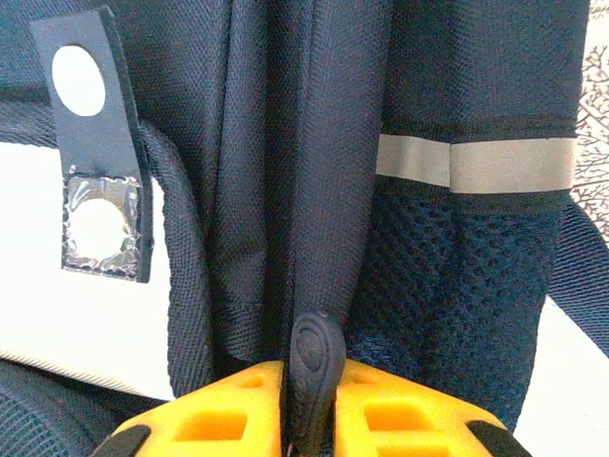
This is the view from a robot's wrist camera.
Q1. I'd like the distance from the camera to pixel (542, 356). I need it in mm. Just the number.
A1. 135

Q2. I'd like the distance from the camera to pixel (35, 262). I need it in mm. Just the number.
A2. 102

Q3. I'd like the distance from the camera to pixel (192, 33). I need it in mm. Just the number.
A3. 91

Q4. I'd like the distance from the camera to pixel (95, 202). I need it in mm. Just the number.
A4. 93

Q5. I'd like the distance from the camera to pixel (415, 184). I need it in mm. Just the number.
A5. 97

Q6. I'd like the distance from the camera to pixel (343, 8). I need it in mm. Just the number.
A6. 80

